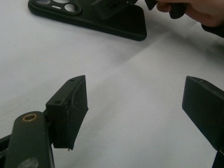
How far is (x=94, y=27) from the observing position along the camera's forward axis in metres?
0.210

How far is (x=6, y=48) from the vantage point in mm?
166

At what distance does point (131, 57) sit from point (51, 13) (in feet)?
0.388

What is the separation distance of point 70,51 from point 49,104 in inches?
5.19

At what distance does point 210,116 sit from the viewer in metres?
0.077

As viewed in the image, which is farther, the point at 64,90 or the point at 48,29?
the point at 48,29

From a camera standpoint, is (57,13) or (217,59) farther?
(217,59)

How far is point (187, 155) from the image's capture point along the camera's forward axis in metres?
0.165

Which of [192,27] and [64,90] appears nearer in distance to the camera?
[64,90]

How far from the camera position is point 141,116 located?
6.76 inches

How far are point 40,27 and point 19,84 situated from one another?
0.267 ft

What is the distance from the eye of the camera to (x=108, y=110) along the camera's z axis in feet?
0.537

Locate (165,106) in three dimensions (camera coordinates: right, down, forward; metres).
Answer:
(0.067, 0.029, 0.188)

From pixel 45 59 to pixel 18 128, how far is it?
0.416 feet

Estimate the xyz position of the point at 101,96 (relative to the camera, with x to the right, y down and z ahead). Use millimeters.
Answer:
(-11, 14, 170)

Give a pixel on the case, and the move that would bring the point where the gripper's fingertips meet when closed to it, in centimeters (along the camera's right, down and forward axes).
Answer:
(111, 24), offset (-1.6, -8.7, 10.5)

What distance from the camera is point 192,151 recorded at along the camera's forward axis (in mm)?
169

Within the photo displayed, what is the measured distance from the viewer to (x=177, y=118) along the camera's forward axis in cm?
18.5
